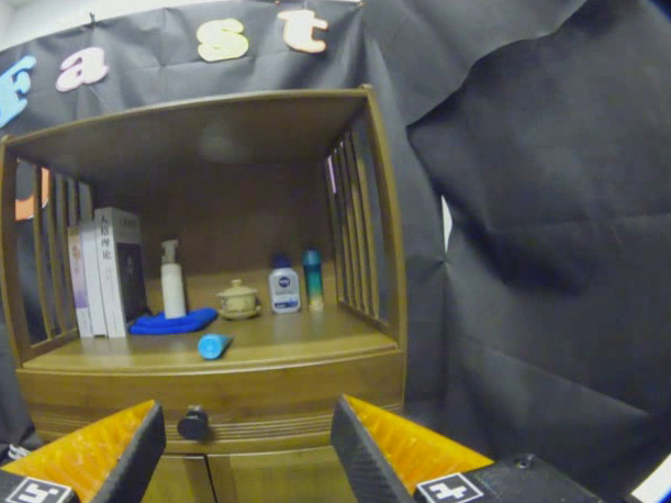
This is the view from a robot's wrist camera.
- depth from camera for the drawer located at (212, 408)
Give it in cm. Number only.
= 38.1
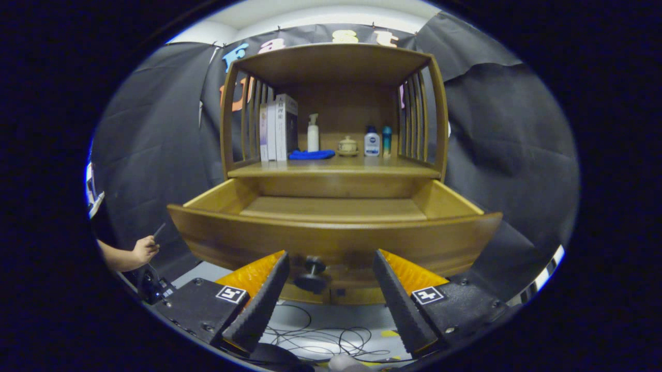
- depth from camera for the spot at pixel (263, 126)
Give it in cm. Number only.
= 51.0
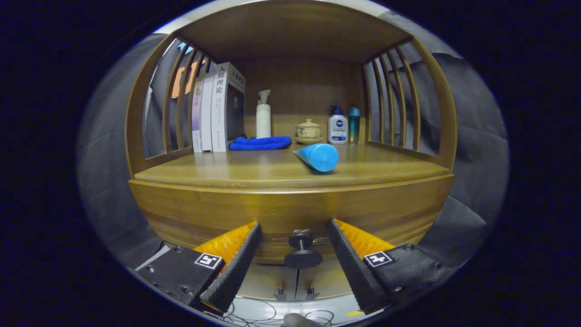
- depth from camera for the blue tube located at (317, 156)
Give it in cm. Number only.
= 13.9
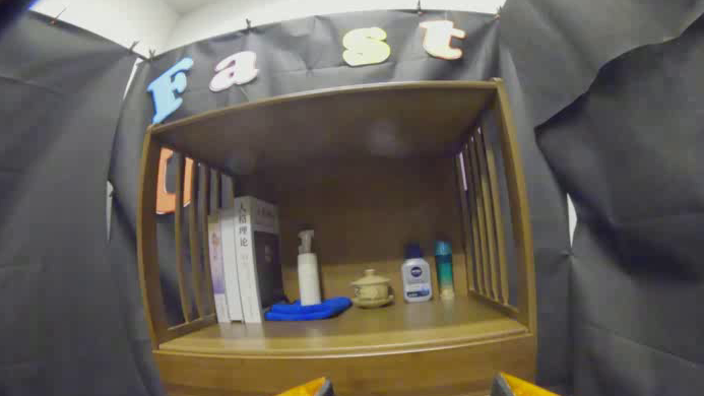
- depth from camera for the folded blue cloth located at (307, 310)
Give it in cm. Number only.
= 64.1
